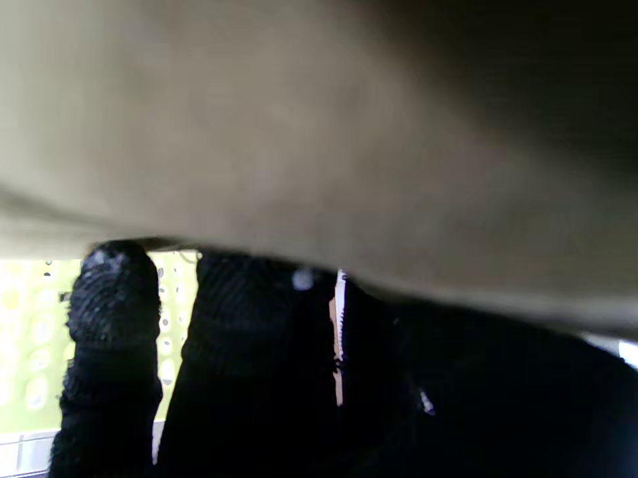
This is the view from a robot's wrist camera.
For this image, determine the depth of the basket. Answer in millimetres. A rough figure will do. If it isn't there, say "can't see it".
Answer: 201 millimetres
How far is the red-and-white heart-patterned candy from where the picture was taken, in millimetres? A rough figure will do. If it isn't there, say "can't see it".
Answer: can't see it
Not the pixel distance, the real one: how far is pixel (177, 307) from pixel (59, 273), in millimetres? A rough figure will do.
Answer: 77 millimetres
